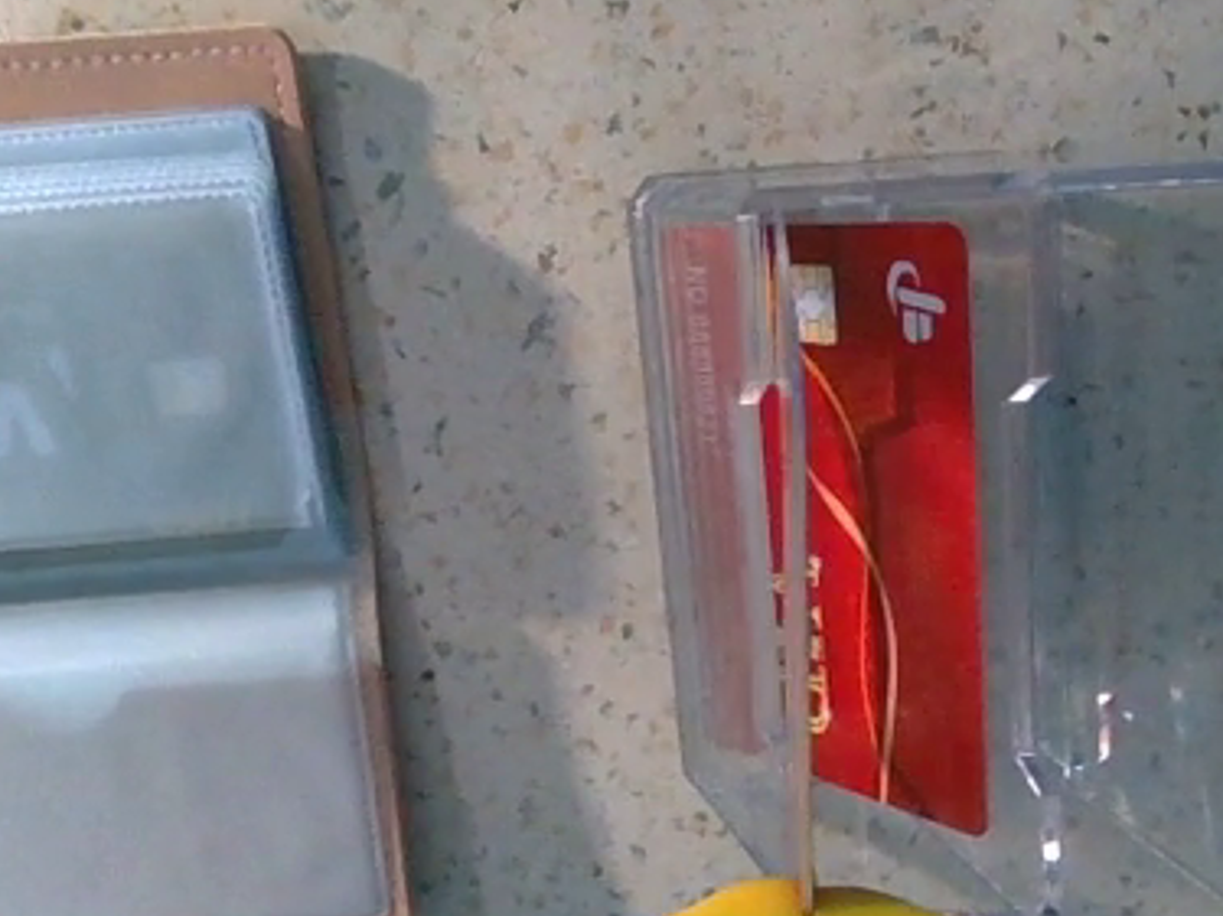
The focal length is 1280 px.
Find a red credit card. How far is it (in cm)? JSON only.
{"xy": [898, 715], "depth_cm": 18.4}
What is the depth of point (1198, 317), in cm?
20.8
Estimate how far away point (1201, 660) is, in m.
0.224
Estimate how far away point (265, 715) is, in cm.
20.8
